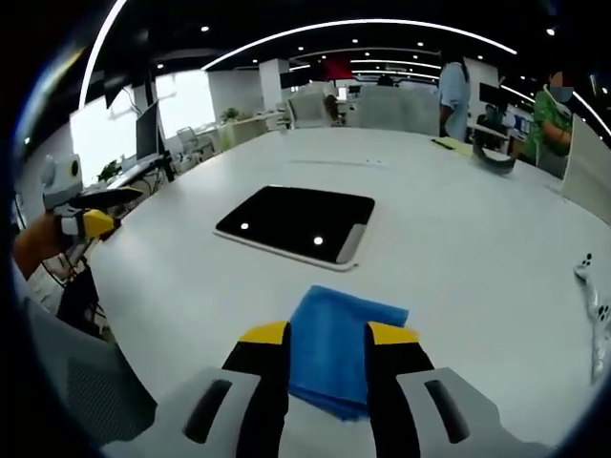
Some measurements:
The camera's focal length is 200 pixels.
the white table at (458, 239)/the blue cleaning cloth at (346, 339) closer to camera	blue cleaning cloth
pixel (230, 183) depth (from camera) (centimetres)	46.9
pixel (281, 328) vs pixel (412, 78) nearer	pixel (281, 328)
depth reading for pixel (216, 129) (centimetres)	330.9
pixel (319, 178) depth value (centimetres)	42.0
